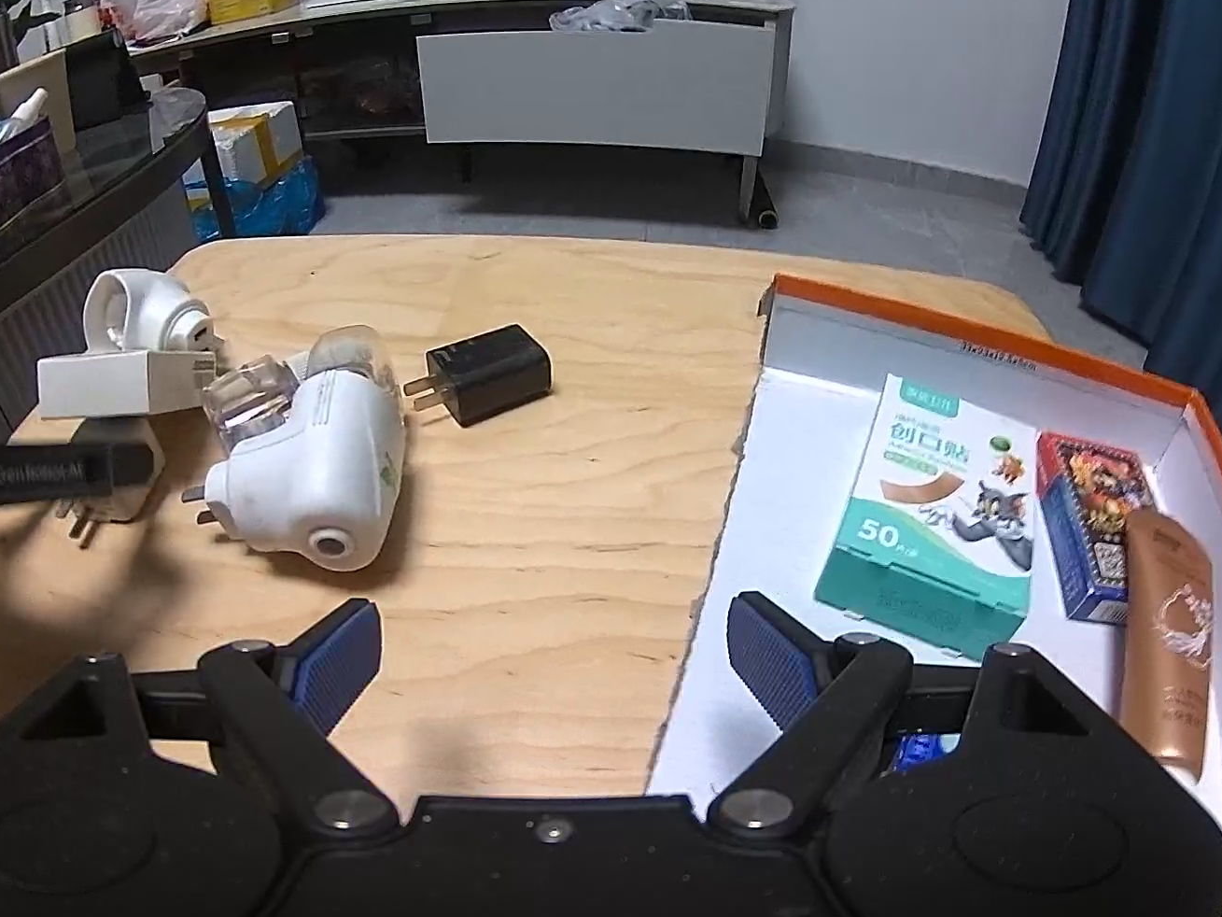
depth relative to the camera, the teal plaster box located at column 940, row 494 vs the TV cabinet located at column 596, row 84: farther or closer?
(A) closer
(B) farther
A
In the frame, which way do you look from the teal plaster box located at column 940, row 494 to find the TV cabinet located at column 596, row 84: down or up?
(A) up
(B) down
A
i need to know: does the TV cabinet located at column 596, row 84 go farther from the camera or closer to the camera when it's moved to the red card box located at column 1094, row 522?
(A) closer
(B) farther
A
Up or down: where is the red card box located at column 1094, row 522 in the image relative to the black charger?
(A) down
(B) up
A
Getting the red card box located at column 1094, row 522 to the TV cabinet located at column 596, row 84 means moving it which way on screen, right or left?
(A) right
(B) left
B
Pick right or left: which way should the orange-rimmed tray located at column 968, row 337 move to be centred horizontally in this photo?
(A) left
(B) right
A
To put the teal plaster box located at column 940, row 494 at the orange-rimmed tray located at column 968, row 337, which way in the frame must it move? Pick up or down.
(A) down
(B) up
B
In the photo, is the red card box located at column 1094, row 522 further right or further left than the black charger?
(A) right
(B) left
A
